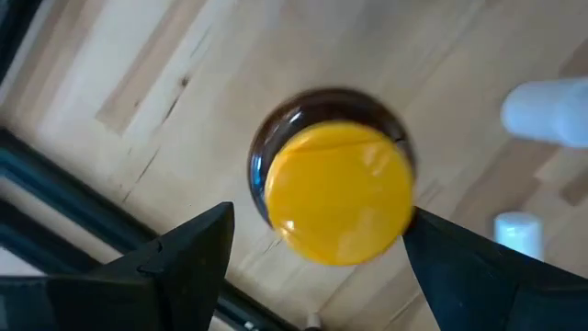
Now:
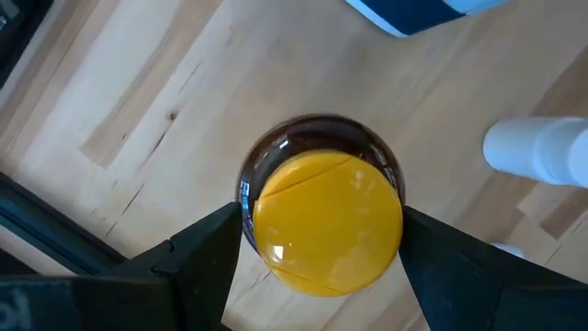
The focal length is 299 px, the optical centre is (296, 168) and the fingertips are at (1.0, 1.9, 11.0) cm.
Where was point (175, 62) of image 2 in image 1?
[184, 27]
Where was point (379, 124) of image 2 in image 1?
[391, 92]
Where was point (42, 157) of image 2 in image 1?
[59, 126]
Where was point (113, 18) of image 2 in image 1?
out of view
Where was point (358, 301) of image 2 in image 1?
[368, 268]
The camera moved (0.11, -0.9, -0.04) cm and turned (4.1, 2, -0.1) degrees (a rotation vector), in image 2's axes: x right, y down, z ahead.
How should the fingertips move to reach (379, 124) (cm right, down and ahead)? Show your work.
In image 1: (391, 92)
Lens distortion: small
Without the rotation = (391, 92) rotated by (-4.1, -2, 0.1) degrees = (378, 115)
Shift in y = 115 − 124 = -9 px, too small to triangulate
Depth ≈ 22.1 cm
Right of the camera = (x − centre x) × depth ÷ focal length = (379 − 296) × 22.1 ÷ 299 = 6.1 cm
Down from the camera = (y − centre y) × depth ÷ focal length = (124 − 168) × 22.1 ÷ 299 = -3.3 cm
Offset = (right, down, depth) − fingertips = (6.1, -3.3, 22.1) − (1.0, 1.9, 11.0) = (5.1, -5.2, 11.1) cm
Between the fingers? no
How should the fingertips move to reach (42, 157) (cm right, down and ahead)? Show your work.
In image 1: (59, 126)
Lens distortion: small, but the parallax is too slight for a reliable depth
Depth ≈ 22.6 cm
Right of the camera ≈ -19.5 cm
Down from the camera ≈ -0.8 cm
Offset = (right, down, depth) − fingertips = (-19.5, -0.8, 22.6) − (1.0, 1.9, 11.0) = (-20.5, -2.7, 11.6) cm
Between the fingers? no
